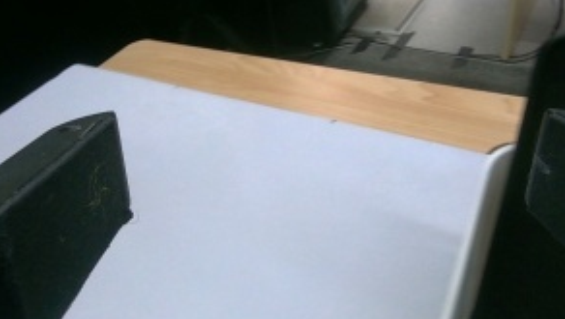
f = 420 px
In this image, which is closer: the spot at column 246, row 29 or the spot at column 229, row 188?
The spot at column 229, row 188
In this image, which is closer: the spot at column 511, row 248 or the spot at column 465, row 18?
The spot at column 511, row 248
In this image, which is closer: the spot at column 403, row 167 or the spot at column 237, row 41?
The spot at column 403, row 167
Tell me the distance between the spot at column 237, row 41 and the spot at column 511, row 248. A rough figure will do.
1.5 meters
